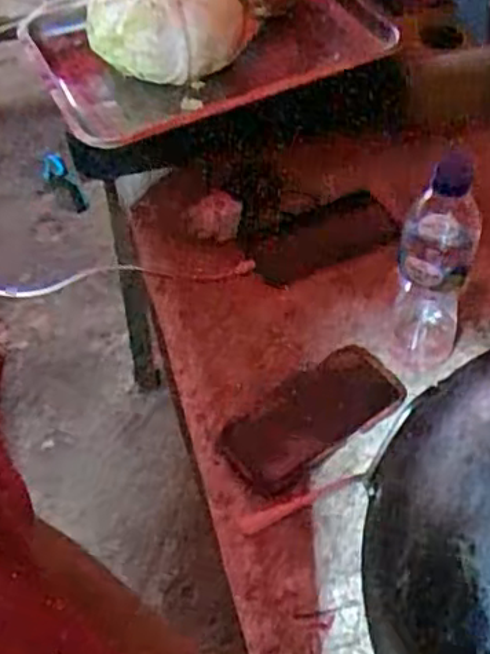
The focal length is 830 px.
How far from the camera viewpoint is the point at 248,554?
690 mm

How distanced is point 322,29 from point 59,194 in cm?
139.3

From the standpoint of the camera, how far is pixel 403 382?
803mm

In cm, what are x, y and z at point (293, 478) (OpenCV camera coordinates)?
(4.2, 13.0, 72.4)

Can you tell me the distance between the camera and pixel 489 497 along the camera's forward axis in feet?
1.802

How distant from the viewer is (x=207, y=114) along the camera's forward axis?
0.889 metres

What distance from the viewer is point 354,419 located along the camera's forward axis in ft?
2.509

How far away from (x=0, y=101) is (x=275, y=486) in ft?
7.099

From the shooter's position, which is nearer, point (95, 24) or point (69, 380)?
point (95, 24)

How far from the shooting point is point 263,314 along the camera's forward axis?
846 millimetres

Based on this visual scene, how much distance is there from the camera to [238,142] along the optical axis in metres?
0.903

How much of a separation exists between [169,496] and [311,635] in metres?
1.169

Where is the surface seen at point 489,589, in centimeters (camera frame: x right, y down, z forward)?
(15.5, 16.6, 52.9)

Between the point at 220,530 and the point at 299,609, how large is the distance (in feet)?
0.307

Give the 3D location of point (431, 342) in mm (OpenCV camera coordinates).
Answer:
(181, 15, 801)

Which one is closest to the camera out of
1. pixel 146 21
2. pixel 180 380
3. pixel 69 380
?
pixel 180 380

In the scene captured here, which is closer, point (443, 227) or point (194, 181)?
point (443, 227)

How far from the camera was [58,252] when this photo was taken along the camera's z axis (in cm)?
229.0

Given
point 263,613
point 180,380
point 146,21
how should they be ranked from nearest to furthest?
1. point 263,613
2. point 180,380
3. point 146,21

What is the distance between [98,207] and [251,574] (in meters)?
1.588

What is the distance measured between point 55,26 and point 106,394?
100.2cm

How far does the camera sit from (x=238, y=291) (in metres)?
0.860

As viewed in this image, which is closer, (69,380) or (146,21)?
(146,21)
